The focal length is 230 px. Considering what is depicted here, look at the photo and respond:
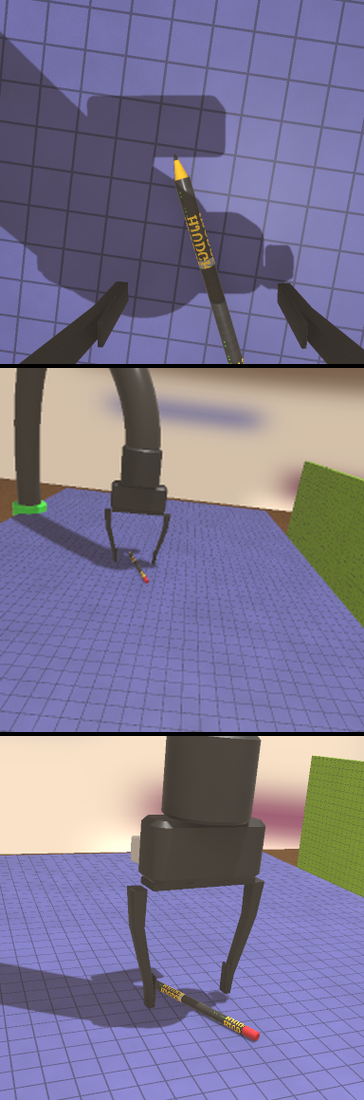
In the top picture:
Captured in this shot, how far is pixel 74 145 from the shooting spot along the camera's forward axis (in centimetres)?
12.3

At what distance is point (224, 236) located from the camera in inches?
4.64

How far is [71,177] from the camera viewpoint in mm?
125

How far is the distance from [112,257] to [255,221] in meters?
0.076

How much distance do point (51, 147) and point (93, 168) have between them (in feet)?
0.077

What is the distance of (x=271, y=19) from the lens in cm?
10.9

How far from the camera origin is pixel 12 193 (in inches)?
5.06

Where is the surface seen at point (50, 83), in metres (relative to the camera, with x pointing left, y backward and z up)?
(0.064, -0.123, 0.049)

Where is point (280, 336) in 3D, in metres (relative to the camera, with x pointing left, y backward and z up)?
(-0.052, -0.118, -0.081)

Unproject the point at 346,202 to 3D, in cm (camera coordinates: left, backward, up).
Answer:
(-8.3, -11.0, -1.0)

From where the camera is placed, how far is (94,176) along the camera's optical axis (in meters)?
0.123

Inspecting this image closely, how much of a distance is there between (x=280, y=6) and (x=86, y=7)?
0.094 m

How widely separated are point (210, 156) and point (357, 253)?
0.296ft

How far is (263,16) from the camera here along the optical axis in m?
0.109

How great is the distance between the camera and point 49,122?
124mm

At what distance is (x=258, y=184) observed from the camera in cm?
11.4
